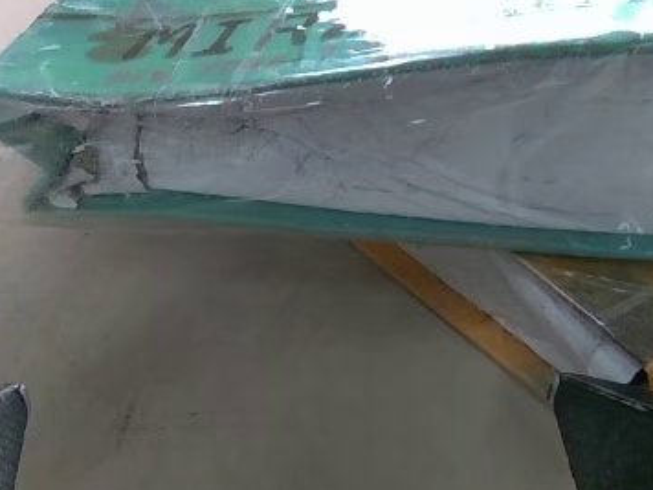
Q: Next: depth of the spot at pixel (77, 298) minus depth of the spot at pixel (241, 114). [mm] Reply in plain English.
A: The spot at pixel (77, 298) is 37 millimeters farther back.
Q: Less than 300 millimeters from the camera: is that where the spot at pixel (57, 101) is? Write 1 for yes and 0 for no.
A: 1
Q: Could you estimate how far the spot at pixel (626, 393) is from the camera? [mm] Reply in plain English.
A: 89 millimeters or so.
